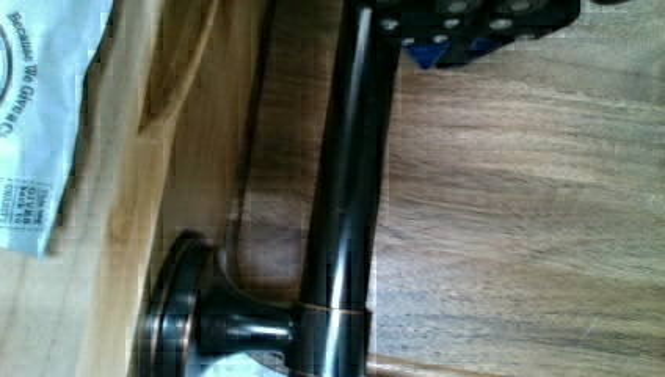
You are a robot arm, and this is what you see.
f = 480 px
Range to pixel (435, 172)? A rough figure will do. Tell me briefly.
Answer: Approximately 0.23 m.
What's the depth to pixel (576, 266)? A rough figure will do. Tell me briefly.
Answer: 0.22 m from the camera.
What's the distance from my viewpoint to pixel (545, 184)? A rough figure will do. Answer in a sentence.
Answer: I'd estimate 0.23 m.
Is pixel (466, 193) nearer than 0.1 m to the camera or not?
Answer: no
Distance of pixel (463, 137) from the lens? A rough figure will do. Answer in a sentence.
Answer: I'd estimate 0.23 m.
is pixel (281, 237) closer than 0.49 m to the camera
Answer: yes
